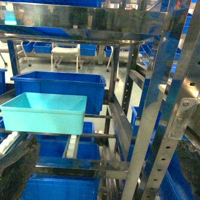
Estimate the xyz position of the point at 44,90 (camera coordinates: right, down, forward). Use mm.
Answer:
(-282, -48, 843)

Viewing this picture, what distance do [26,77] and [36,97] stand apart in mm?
211

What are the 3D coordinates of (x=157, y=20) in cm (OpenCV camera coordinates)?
(9.8, -13.7, 29.3)

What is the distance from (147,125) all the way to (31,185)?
60.3 cm

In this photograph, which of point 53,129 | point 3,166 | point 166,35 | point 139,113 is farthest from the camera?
point 53,129

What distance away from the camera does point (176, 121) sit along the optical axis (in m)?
0.43

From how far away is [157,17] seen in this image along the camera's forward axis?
0.29m

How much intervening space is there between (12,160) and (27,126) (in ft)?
2.00

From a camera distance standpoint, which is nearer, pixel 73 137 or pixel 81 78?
pixel 73 137

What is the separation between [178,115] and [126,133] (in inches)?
11.87

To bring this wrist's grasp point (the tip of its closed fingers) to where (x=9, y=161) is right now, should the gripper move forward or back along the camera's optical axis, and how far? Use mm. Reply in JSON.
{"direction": "back", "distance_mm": 29}

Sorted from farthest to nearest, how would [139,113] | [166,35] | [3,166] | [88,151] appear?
1. [88,151]
2. [139,113]
3. [166,35]
4. [3,166]

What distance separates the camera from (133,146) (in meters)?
0.46

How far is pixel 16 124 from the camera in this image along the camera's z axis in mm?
622

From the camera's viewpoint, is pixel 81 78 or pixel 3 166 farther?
pixel 81 78

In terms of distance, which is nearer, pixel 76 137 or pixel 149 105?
pixel 149 105

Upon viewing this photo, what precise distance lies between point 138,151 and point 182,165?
0.36m

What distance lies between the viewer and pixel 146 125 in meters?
0.40

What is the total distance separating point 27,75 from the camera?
97.5cm

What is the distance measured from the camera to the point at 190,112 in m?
0.42

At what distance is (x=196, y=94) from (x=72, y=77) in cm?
85.5

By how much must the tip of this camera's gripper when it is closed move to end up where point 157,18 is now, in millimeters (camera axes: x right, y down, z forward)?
(92, -165, 190)

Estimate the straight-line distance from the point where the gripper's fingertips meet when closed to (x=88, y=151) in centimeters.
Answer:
98.3

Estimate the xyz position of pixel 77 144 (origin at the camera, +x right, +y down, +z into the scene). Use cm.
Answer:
(-8.5, 16.5, 60.8)

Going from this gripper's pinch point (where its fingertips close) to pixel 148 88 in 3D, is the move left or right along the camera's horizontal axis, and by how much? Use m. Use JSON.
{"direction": "right", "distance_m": 0.098}

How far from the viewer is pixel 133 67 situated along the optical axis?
1.03 meters

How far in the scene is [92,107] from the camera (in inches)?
34.49
